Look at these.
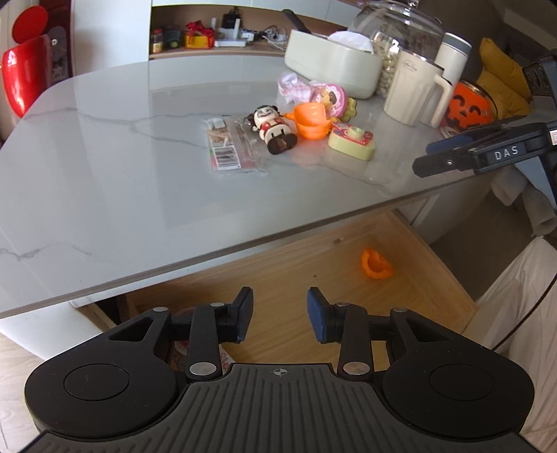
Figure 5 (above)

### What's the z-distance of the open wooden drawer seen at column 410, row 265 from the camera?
14.8 inches

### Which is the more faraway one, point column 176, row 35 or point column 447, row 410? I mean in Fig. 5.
point column 176, row 35

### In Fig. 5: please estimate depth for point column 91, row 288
5.0 inches

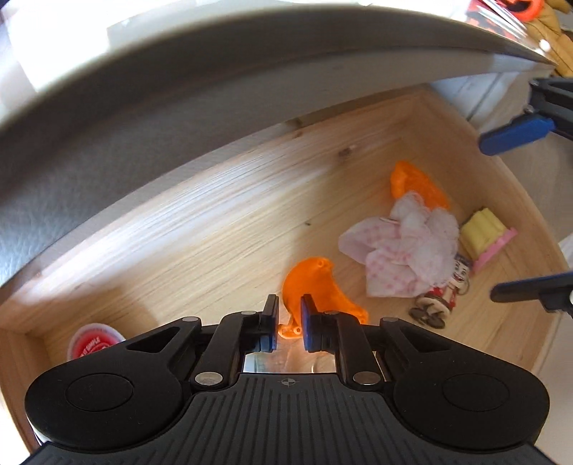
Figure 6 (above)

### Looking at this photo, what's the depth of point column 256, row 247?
7.1 inches

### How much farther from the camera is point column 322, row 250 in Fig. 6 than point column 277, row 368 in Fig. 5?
5.1 inches

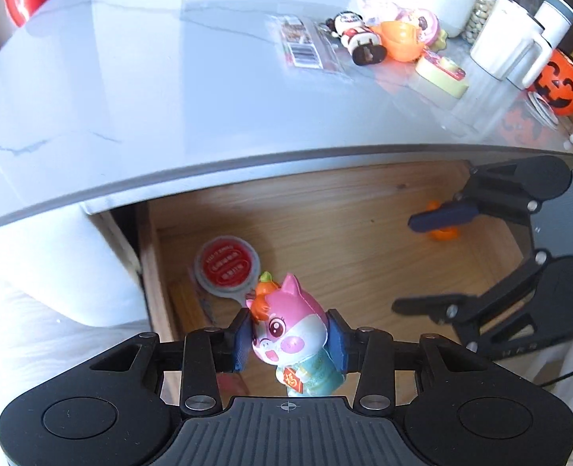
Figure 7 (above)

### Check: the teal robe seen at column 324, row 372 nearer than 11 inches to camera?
yes

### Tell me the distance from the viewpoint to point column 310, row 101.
7.1 inches

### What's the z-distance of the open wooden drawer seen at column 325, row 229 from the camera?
13.4 inches

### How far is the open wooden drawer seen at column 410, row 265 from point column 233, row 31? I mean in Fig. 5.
73.0 inches

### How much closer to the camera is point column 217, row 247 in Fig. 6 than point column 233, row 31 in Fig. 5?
48.4 inches

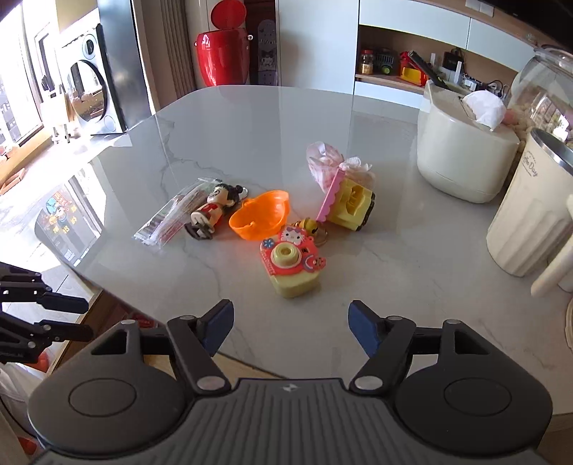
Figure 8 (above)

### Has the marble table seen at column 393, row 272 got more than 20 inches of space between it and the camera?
no

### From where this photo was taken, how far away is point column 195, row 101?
23.2 inches

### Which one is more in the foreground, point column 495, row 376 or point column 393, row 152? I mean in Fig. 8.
point column 495, row 376

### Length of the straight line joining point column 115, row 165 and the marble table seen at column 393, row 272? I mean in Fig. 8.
19.3 inches

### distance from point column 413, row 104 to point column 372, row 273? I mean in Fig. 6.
6.5 inches

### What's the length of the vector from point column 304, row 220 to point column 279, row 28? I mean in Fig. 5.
77.5 inches

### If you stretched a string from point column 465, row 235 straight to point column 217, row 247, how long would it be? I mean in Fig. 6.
8.2 inches

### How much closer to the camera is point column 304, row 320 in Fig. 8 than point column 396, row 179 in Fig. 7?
6.1 inches

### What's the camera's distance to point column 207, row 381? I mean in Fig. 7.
2.6 inches

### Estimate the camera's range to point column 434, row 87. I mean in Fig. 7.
9.7 inches

